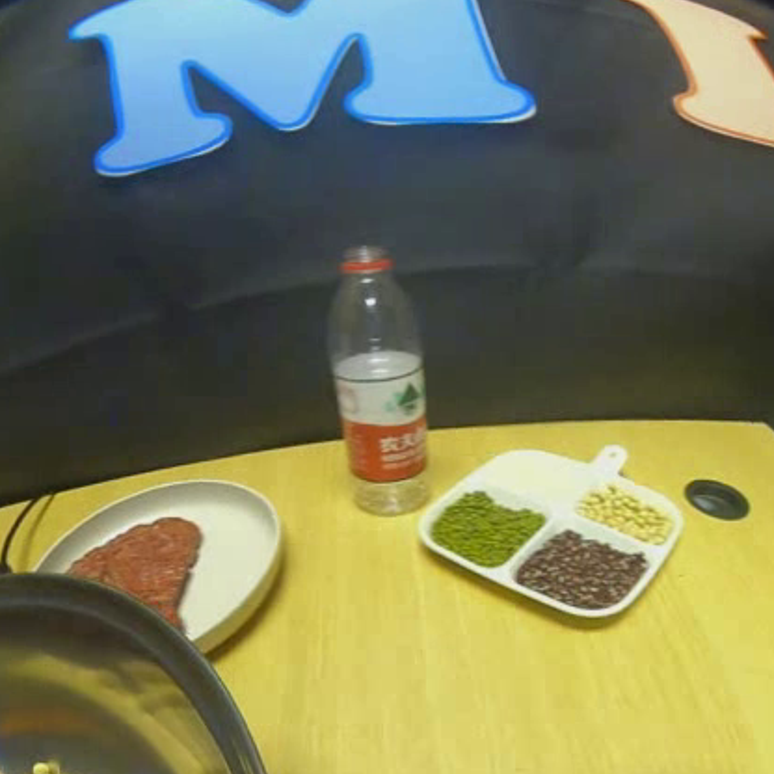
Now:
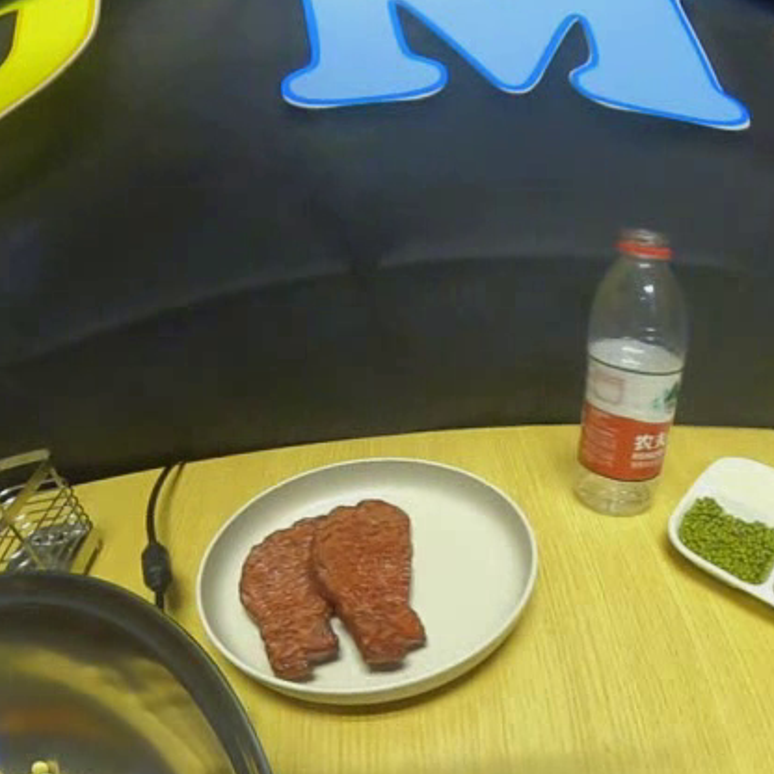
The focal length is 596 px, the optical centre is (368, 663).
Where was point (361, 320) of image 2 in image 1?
[177, 360]
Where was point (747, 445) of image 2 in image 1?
[552, 438]
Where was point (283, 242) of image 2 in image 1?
[105, 300]
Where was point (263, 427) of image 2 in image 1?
[112, 458]
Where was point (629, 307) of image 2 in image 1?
[361, 321]
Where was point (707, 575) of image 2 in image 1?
[448, 562]
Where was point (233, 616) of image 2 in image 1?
hidden
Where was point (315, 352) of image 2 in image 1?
[143, 391]
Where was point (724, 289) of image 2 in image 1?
[514, 287]
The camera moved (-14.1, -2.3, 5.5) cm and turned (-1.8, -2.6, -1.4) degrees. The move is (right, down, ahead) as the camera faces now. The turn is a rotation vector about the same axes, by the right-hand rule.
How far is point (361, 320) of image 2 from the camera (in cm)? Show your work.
In image 1: (177, 360)
Lens distortion: too large to triangulate
Depth by eye ~ 40.5 cm
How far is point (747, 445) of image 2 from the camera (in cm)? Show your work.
In image 1: (552, 438)
Lens distortion: too large to triangulate
Depth by eye ~ 43.4 cm
